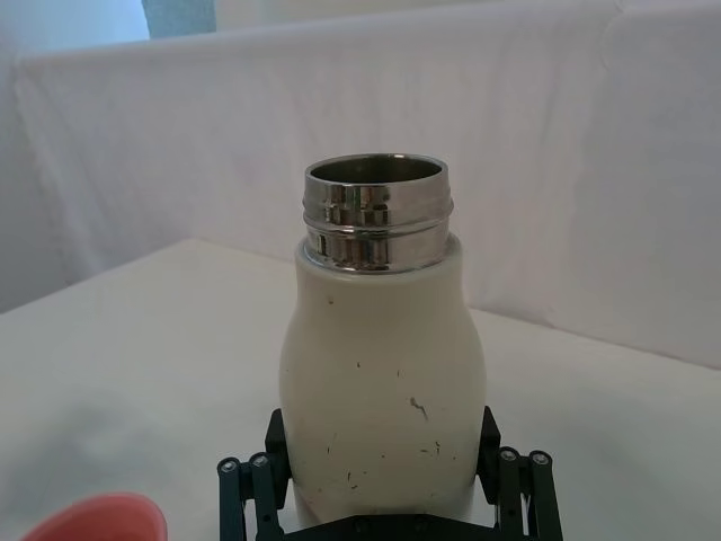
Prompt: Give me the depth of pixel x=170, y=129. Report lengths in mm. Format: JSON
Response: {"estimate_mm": 656}

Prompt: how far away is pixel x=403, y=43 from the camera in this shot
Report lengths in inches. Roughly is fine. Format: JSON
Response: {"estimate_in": 17}

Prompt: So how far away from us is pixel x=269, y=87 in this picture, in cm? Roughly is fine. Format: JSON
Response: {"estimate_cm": 53}

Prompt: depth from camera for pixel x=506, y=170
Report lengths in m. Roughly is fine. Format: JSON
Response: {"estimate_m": 0.42}

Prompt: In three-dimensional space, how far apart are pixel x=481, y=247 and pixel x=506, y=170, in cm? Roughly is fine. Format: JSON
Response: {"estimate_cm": 8}

